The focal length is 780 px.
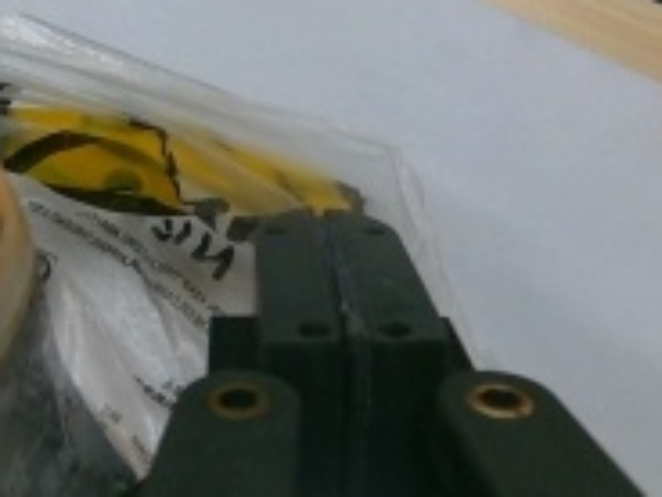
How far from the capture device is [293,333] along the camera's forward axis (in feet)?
0.269

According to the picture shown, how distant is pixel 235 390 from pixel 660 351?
0.591ft

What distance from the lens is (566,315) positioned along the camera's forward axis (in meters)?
0.230

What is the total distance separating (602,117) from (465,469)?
0.778 feet

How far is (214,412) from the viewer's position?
0.227ft

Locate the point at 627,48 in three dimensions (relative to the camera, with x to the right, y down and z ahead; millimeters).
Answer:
(119, -81, 327)

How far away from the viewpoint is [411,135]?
0.894 ft

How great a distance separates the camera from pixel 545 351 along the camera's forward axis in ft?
0.730

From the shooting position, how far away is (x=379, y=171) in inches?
10.27

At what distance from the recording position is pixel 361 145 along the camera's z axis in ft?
0.881

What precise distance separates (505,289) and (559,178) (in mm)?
50

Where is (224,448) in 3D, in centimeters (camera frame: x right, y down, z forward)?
(-0.9, 1.6, 6.5)

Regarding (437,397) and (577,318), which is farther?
(577,318)

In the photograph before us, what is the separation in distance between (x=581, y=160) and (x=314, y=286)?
19.7 cm

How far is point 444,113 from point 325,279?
197 millimetres

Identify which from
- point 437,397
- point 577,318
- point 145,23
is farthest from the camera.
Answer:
point 145,23

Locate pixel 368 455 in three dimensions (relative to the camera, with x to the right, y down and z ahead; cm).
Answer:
(0.4, 2.1, 8.1)

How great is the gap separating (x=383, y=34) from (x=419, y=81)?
30 mm

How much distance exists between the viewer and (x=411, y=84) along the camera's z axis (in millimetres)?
288

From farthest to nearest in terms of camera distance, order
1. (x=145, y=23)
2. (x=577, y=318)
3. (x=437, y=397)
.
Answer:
(x=145, y=23) → (x=577, y=318) → (x=437, y=397)

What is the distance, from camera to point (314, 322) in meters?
0.084

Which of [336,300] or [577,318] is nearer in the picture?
[336,300]

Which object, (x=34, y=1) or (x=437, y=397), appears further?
(x=34, y=1)
